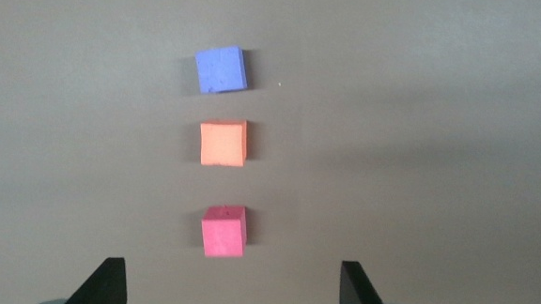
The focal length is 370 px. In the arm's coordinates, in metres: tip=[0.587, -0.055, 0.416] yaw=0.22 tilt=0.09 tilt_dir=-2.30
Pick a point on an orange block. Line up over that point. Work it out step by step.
Orange block: at (224, 144)
Going straight down, the gripper lands at: (269, 145)
Error right in the picture ≈ -0.063 m
Error up in the picture ≈ 0.011 m
Picture right, in the arm's axes = (cos(yaw), sin(yaw)) = (cos(0.22), sin(0.22)) = (0.976, 0.218)
Picture up, in the arm's axes = (-sin(yaw), cos(yaw)) = (-0.218, 0.976)
Move = error right × picture right + error up × picture up = -0.063 × (0.976, 0.218) + 0.011 × (-0.218, 0.976) = (-0.064, -0.003) m
New position = tip + move = (0.587, -0.055) + (-0.064, -0.003) = (0.523, -0.058) m
Length of the move = √((-0.064)² + (-0.003)²) = 0.064 m
Already lined up (within 0.02 m)? 0.064 ≥ 0.02, so no
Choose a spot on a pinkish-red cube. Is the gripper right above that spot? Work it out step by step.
Pinkish-red cube: at (224, 232)
Going straight down, the gripper lands at: (269, 145)
Error right in the picture ≈ -0.068 m
Error up in the picture ≈ -0.123 m
Picture right, in the arm's axes = (cos(yaw), sin(yaw)) = (cos(0.22), sin(0.22)) = (0.976, 0.218)
Picture up, in the arm's axes = (-sin(yaw), cos(yaw)) = (-0.218, 0.976)
Move = error right × picture right + error up × picture up = -0.068 × (0.976, 0.218) + (-0.123) × (-0.218, 0.976) = (-0.040, -0.135) m
New position = tip + move = (0.587, -0.055) + (-0.040, -0.135) = (0.547, -0.190) m
Length of the move = √((-0.040)² + (-0.135)²) = 0.141 m
Lined up (within 0.02 m)? 0.141 ≥ 0.02, so no
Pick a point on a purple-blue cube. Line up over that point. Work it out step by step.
Purple-blue cube: at (221, 69)
Going straight down, the gripper lands at: (269, 145)
Error right in the picture ≈ -0.063 m
Error up in the picture ≈ 0.118 m
Picture right, in the arm's axes = (cos(yaw), sin(yaw)) = (cos(0.22), sin(0.22)) = (0.976, 0.218)
Picture up, in the arm's axes = (-sin(yaw), cos(yaw)) = (-0.218, 0.976)
Move = error right × picture right + error up × picture up = -0.063 × (0.976, 0.218) + 0.118 × (-0.218, 0.976) = (-0.087, 0.101) m
New position = tip + move = (0.587, -0.055) + (-0.087, 0.101) = (0.500, 0.046) m
Length of the move = √((-0.087)² + 0.101²) = 0.133 m
Already lined up (within 0.02 m)? 0.133 ≥ 0.02, so no
